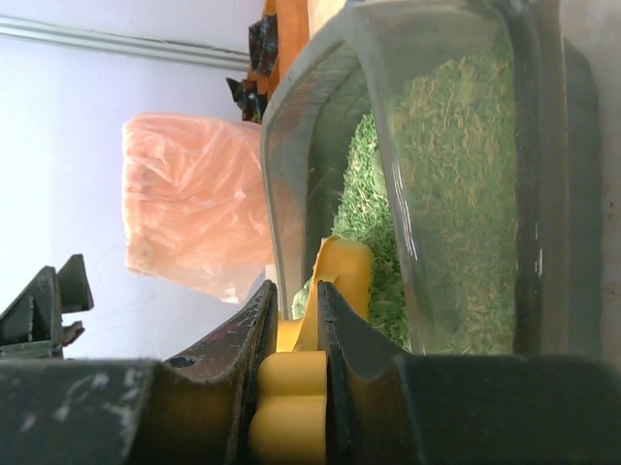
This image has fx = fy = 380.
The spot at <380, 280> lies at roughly 11.1 inches from the camera.
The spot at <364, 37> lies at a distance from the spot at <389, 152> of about 1.7 inches.
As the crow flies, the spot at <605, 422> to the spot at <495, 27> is 5.9 inches.
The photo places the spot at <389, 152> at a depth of 5.3 inches.
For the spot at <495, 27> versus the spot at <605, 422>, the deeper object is the spot at <495, 27>.
